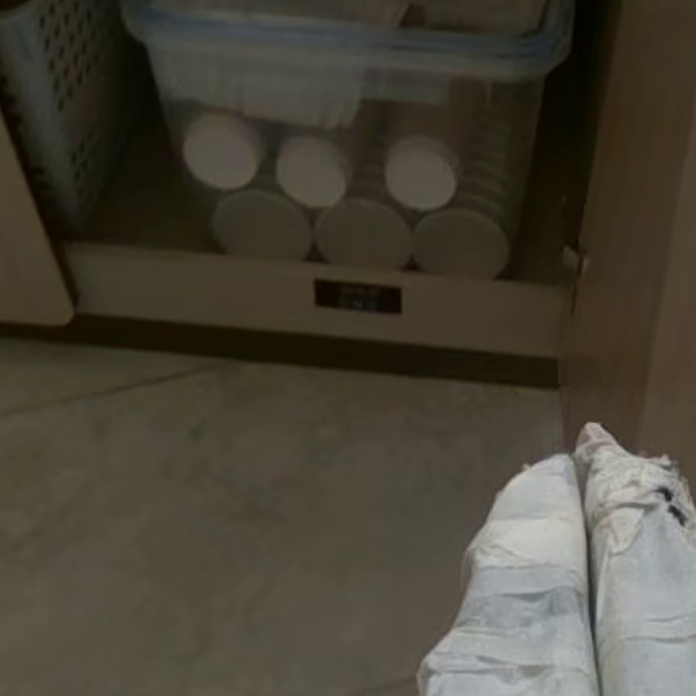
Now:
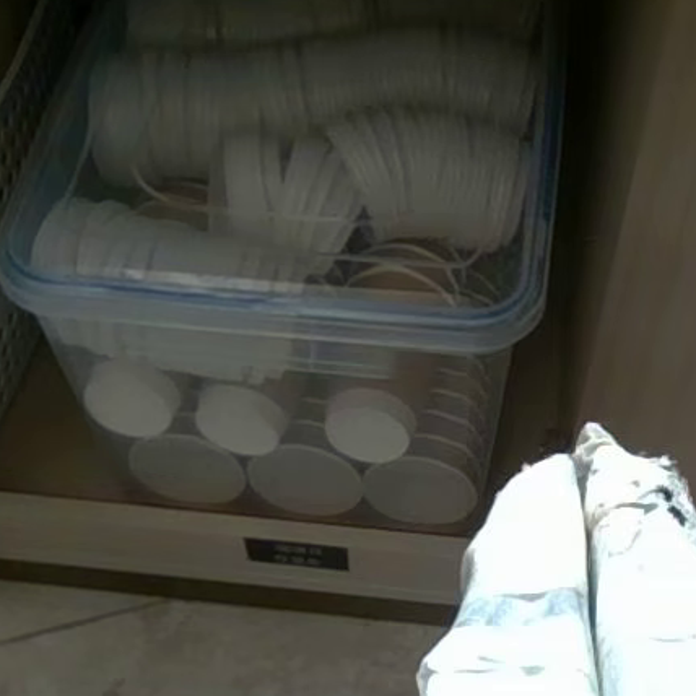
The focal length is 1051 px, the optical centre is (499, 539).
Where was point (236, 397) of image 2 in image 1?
[311, 147]
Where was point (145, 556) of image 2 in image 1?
[226, 310]
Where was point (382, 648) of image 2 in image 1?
[428, 398]
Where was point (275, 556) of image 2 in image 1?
[339, 301]
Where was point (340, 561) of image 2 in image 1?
[394, 304]
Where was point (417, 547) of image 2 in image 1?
[462, 286]
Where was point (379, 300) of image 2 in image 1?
[437, 36]
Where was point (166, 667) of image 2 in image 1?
[242, 411]
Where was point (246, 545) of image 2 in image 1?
[315, 287]
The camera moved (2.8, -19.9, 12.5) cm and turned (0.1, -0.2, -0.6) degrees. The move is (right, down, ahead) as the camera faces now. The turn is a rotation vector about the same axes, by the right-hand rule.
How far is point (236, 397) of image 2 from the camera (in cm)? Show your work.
Same point in image 1: (311, 147)
Lens distortion: small
Without the rotation = (311, 147) rotated by (-0.1, 0.2, 0.6) degrees = (319, 147)
Parallax in y = 147 - 397 = -250 px
Pixels from centre = 147 - 539 = -392 px
Depth = (focal length · move down - pixels from centre · move ahead) / parallax = (1051 · (-19.9) - (-392) · 12.5) / (-250) = (-20914.9 - (-4900)) / (-250) = -16014.9 / (-250) = 64.1 cm
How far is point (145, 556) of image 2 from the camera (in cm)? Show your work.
Same point in image 1: (226, 310)
Lens distortion: small
Without the rotation = (226, 310) rotated by (-0.1, 0.2, 0.6) degrees = (232, 309)
Parallax in y = 309 - 556 = -247 px
Pixels from centre = 309 - 539 = -230 px
Depth = (focal length · move down - pixels from centre · move ahead) / parallax = (1051 · (-19.9) - (-230) · 12.5) / (-247) = (-20914.9 - (-2875)) / (-247) = -18039.9 / (-247) = 73.0 cm
